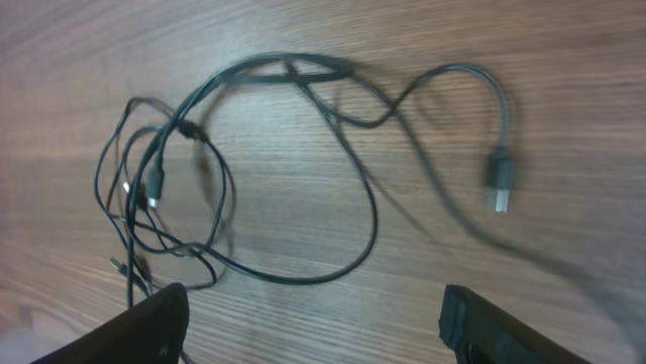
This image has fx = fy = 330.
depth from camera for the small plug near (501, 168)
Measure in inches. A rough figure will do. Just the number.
7
